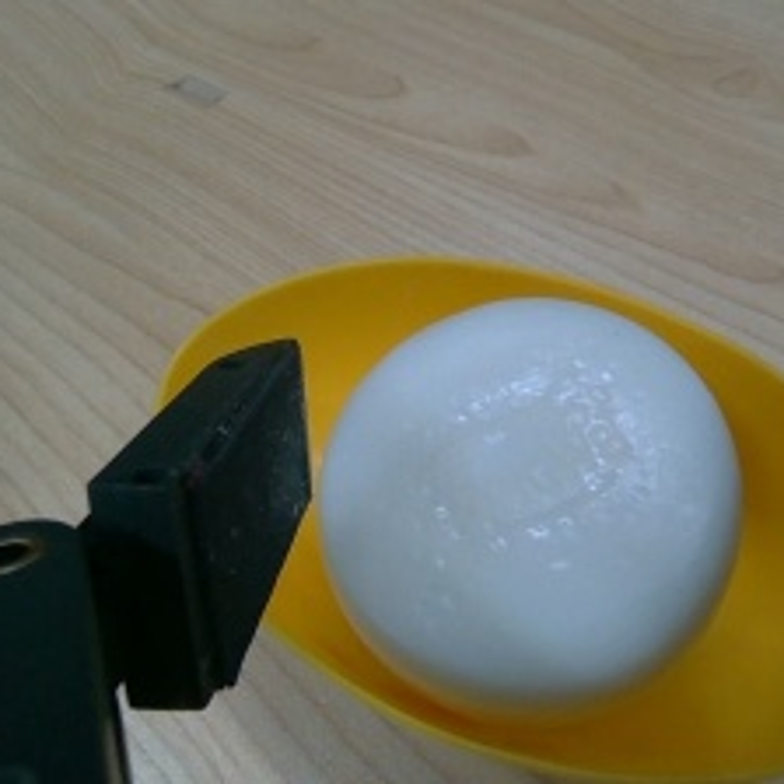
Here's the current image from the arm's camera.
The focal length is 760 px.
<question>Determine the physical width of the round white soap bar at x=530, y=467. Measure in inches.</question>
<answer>2.4 inches</answer>
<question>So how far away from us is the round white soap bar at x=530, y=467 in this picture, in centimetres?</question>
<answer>11.1 centimetres</answer>
